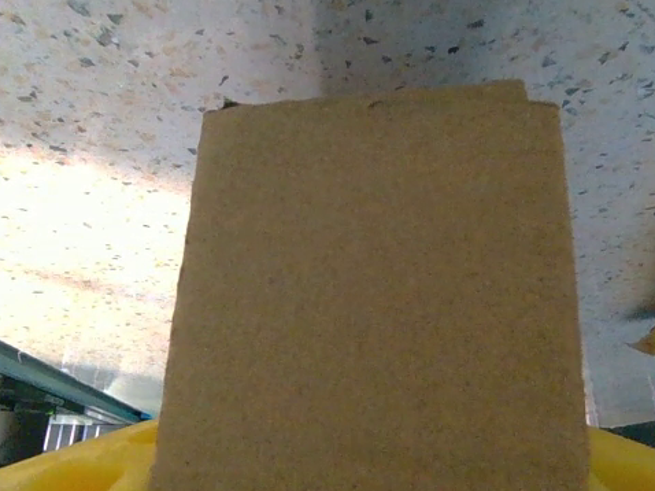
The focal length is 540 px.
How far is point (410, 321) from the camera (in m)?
0.07
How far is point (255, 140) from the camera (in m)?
0.07
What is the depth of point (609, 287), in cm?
23.5
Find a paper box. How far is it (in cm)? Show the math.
Pixel: (370, 321)
Edge pixels: (173, 325), (577, 325)
Size in pixels = 577 - 173 = 404 px
Actual size ~ 5.1 cm
Distance from the camera = focal length * actual size / size in pixels = 540 * 5.1 / 404 = 6.8 cm
